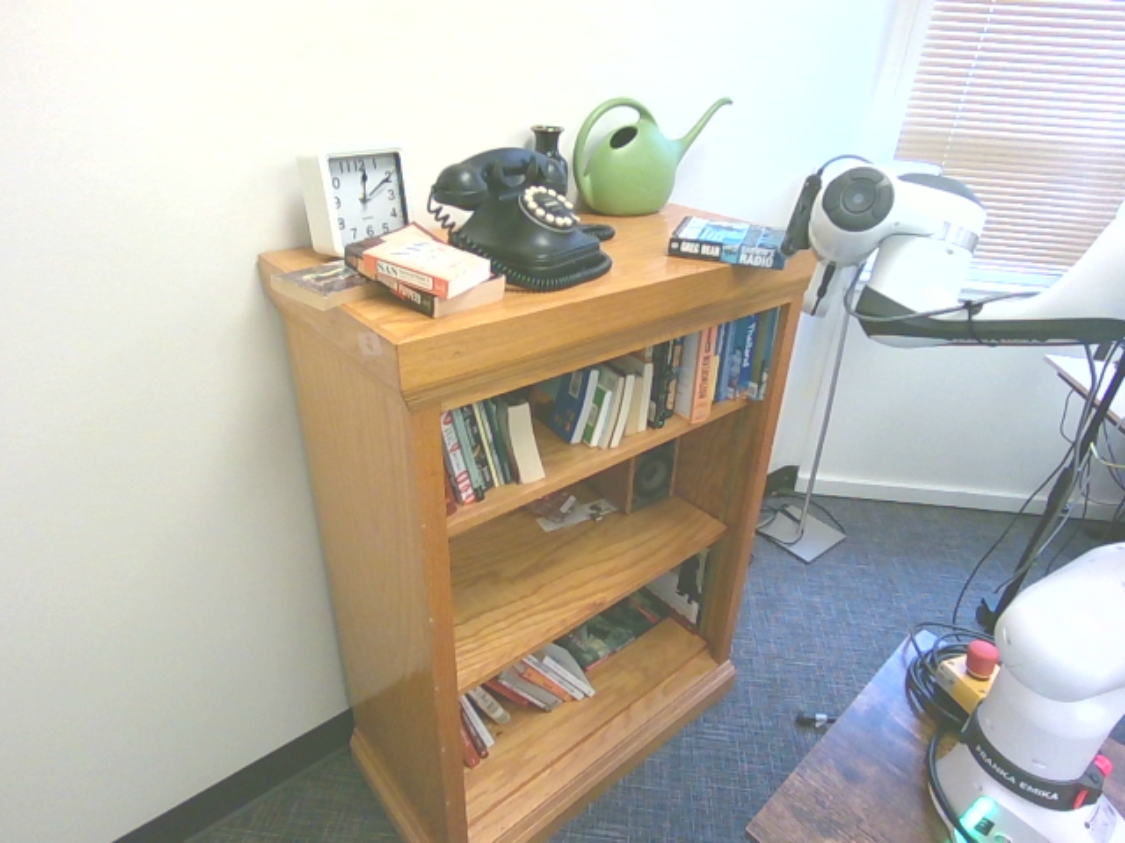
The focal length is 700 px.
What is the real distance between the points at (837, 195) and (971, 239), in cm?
14.7
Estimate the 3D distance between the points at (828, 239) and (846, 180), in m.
0.064
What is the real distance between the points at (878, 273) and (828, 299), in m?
0.132
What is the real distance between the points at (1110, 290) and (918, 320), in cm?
16.9
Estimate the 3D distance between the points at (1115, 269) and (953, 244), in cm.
16.7
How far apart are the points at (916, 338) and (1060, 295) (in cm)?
14.0
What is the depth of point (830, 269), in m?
0.880
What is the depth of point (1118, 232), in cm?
58.2
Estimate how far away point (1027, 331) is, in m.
0.648
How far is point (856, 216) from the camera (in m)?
0.722
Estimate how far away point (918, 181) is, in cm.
74.0
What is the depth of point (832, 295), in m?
0.899
